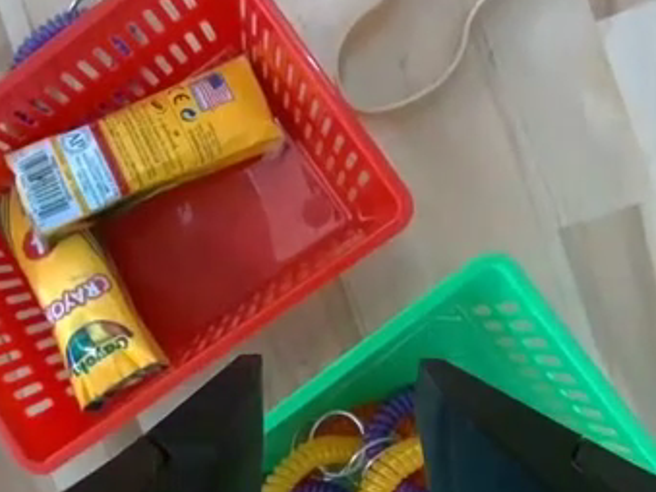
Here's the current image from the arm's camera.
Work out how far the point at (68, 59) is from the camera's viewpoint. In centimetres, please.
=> 20.4 centimetres
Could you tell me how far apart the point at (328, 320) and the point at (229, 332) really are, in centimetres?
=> 6.2 centimetres
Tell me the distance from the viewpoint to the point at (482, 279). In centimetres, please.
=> 19.5 centimetres
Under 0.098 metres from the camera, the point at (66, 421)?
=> no
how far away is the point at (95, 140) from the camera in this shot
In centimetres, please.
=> 21.7 centimetres
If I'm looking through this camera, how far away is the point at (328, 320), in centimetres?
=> 24.8 centimetres
